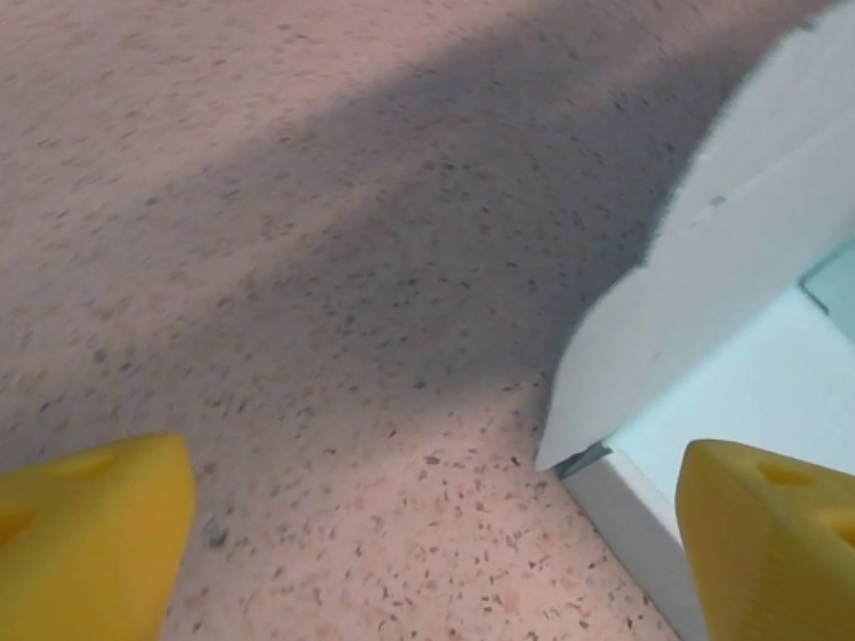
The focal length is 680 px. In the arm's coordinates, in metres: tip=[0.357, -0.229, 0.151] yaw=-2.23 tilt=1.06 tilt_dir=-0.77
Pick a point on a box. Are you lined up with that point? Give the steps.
Box: at (770, 329)
Where the gripper would land if lowered straight down: (350, 578)
Gap right in the picture ≈ 0.168 m
Gap up in the picture ≈ 0.096 m
Picture right, in the arm's axes = (cos(yaw), sin(yaw)) = (cos(-2.23), sin(-2.23)) = (-0.612, -0.790)
Picture up, in the arm's axes = (-sin(yaw), cos(yaw)) = (0.790, -0.612)
Move = gap right * picture right + gap up * picture up = 0.168 * (-0.612, -0.790) + 0.096 * (0.790, -0.612) = (-0.027, -0.191) m
Goal = tip + move = (0.357, -0.229) + (-0.027, -0.191) = (0.330, -0.420) m
Length of the move = sqrt((-0.027)^2 + (-0.191)^2) = 0.193 m
Lined up (within 0.02 m)? 0.193 >= 0.02, so no
